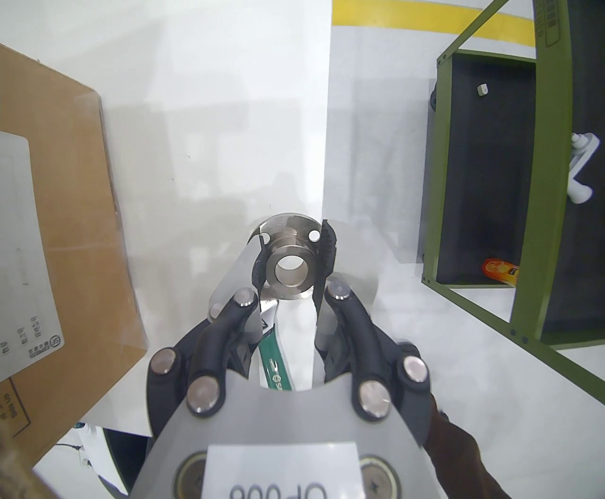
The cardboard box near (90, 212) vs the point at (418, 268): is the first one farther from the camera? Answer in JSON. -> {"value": false}
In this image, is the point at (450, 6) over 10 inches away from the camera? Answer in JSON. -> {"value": true}
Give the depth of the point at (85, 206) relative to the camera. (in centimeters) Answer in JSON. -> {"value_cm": 16.1}
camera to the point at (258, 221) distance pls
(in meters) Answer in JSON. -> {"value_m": 0.187}
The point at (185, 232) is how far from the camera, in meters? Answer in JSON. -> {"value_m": 0.193}
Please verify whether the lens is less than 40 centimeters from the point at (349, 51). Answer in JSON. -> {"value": false}
